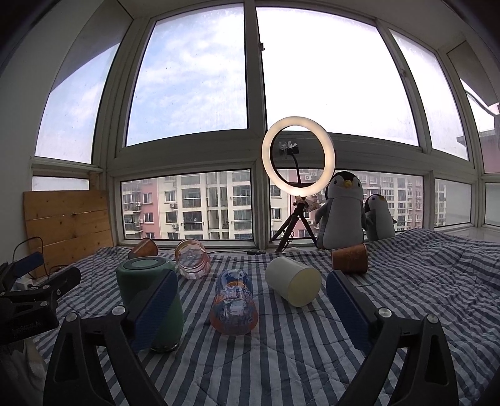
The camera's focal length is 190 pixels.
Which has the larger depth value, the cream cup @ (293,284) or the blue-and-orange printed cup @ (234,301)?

The cream cup

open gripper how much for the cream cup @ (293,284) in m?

0.069 m

